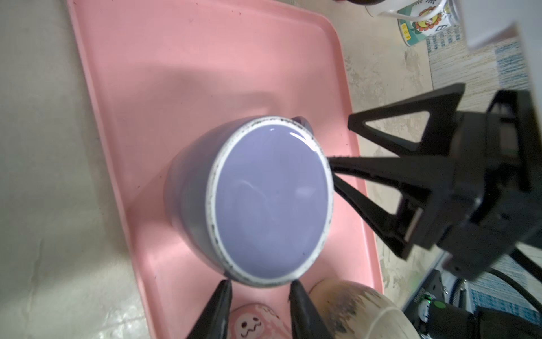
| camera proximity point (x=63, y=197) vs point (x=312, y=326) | point (x=312, y=326) |
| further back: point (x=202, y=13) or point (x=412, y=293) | point (x=412, y=293) |
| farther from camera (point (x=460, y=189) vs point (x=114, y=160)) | point (x=114, y=160) |
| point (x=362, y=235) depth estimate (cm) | 26.8 |
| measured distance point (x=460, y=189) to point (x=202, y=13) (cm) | 20.6 |
